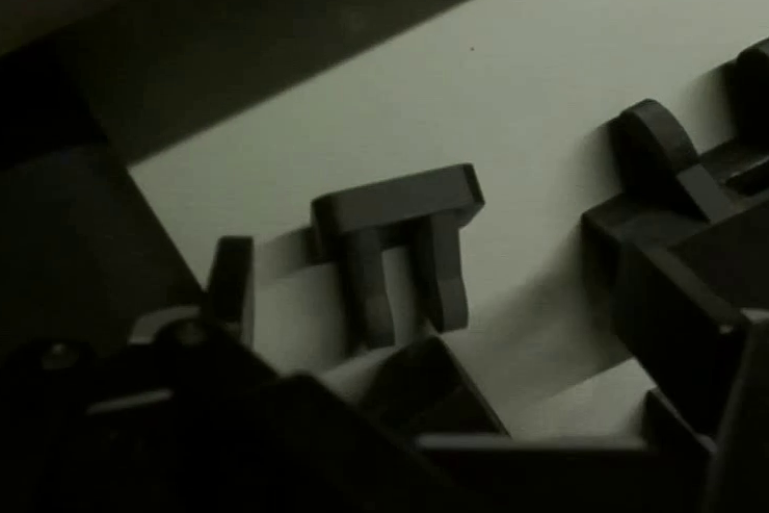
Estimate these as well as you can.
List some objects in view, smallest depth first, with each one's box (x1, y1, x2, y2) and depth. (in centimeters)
1. black plastic bracket: [312, 164, 484, 348], 18.4 cm
2. black plastic bracket: [359, 335, 507, 438], 19.4 cm

